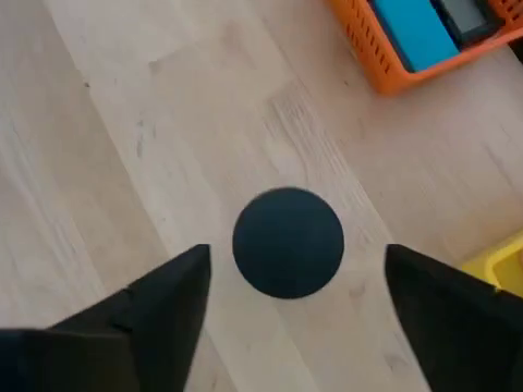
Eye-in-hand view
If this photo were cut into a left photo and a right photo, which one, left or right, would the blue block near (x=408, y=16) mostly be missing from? left
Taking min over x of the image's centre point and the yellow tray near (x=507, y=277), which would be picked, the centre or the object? the centre
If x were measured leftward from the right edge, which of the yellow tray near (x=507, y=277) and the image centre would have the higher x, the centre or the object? the centre
